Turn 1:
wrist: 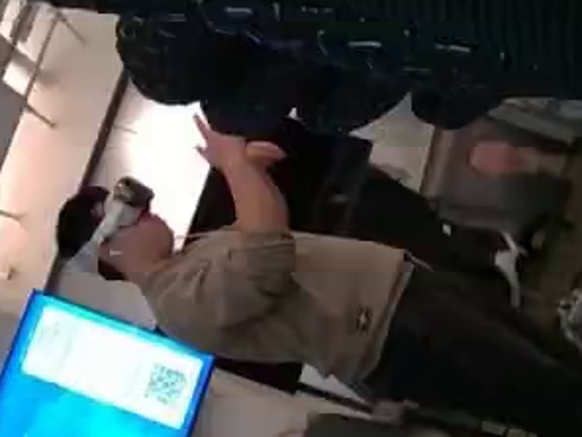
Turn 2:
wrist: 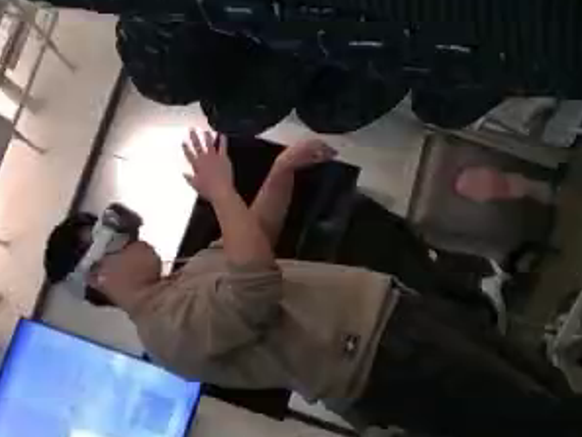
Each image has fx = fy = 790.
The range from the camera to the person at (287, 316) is 5ft.
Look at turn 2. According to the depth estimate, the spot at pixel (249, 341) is 5ft from the camera.
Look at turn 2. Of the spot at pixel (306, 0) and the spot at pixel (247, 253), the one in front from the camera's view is the spot at pixel (306, 0).
